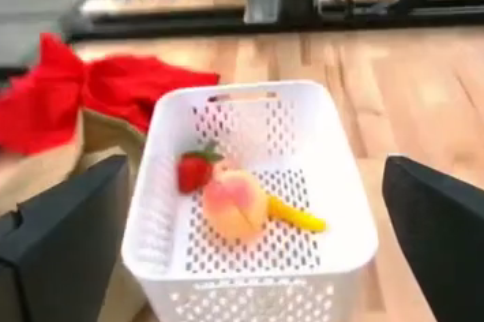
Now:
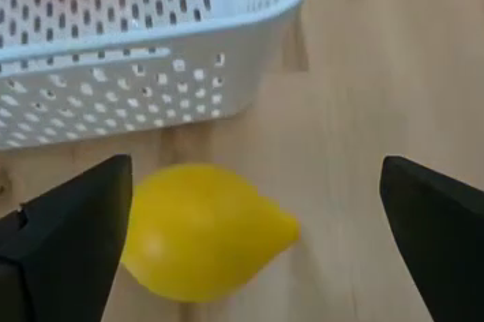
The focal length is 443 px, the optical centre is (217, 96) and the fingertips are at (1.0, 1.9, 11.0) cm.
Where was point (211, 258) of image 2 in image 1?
out of view
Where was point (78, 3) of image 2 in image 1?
[240, 255]
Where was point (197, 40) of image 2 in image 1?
[319, 279]
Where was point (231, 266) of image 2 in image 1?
out of view
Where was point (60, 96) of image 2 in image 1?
[246, 302]
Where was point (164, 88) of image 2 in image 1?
[299, 304]
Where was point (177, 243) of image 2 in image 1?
out of view
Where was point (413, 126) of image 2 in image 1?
out of view
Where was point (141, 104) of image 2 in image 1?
[284, 315]
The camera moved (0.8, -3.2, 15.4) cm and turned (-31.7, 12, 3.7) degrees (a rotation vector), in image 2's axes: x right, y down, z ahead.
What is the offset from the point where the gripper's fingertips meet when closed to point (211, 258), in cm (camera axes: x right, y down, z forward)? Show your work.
In image 1: out of view, so can't triangulate
Estimated depth: about 13.0 cm
Right of the camera = (x - centre x) * depth / focal length = (211 - 217) * 13.0 / 443 = -0.2 cm
Down from the camera = (y - centre y) * depth / focal length = (258 - 96) * 13.0 / 443 = 4.8 cm
Offset = (right, down, depth) - fingertips = (-0.2, 4.8, 13.0) - (1.0, 1.9, 11.0) = (-1.2, 2.9, 2.0) cm
Would closing now pinch that exact spot? no
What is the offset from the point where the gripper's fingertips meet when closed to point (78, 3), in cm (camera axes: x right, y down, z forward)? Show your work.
In image 1: (240, 255)
Lens distortion: small
With the camera's turn undone = (240, 255) rotated by (31.7, -12, -3.7) degrees = (147, 3)
Shift in x = 147 - 78 = 69 px
Pixels from centre = 147 - 217 = -70 px
Depth = (focal length * move right - pixels from centre * move ahead) / shift = (443 * 0.8 - (-70) * 15.4) / 69 = (354.4 - (-1078)) / 69 = 1432.4 / 69 = 20.8 cm
Right of the camera = (x - centre x) * depth / focal length = (78 - 217) * 20.8 / 443 = -6.5 cm
Down from the camera = (y - centre y) * depth / focal length = (3 - 96) * 20.8 / 443 = -4.4 cm
Offset = (right, down, depth) - fingertips = (-6.5, -4.4, 20.8) - (1.0, 1.9, 11.0) = (-7.5, -6.3, 9.8) cm
Would closing now pinch that exact spot? no
